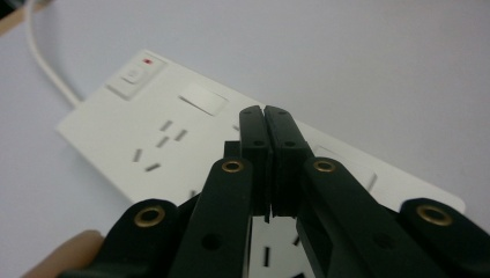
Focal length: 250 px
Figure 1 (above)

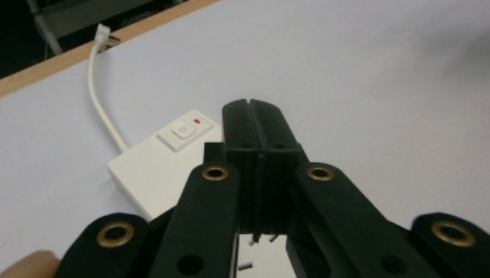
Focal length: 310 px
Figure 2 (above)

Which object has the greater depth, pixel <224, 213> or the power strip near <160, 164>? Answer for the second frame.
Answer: The power strip near <160, 164>.
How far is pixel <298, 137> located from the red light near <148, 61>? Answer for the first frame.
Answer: 5.5 inches.
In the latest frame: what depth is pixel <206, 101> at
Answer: 12.2 inches.
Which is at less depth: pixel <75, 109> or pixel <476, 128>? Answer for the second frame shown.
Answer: Pixel <476, 128>.
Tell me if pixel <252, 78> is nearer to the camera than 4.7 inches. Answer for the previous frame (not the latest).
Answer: Nope.
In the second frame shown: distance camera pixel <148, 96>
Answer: 12.8 inches.
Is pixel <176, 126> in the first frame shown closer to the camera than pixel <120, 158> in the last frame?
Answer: Yep.
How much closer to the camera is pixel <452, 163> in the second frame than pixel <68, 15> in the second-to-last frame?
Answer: 2.8 inches.
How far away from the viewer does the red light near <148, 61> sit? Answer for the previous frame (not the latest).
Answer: 7.2 inches.
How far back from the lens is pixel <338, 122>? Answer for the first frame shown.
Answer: 6.2 inches.
